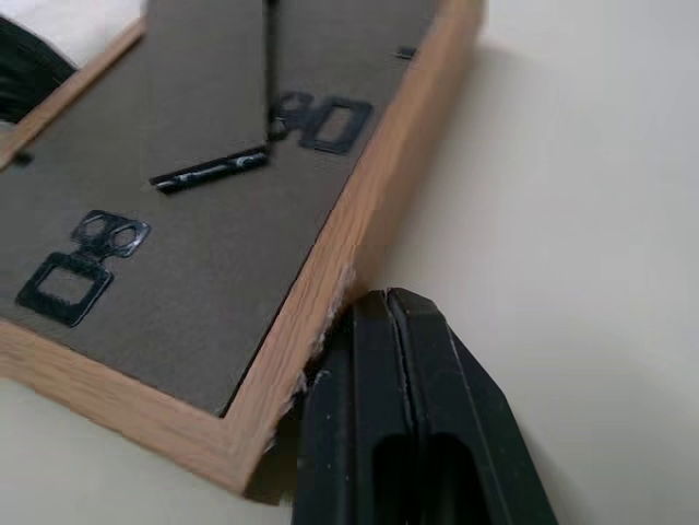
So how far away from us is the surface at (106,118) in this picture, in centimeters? 12.8 cm.
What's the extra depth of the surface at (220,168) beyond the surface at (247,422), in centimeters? 3.5 cm.
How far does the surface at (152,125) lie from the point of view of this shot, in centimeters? 12.0 cm.
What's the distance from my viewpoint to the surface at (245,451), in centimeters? 6.8 cm.
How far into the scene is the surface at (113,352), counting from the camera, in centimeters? 8.2 cm.
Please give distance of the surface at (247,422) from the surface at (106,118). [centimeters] 10.6 cm.
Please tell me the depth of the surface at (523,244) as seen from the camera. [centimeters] 10.9 cm.
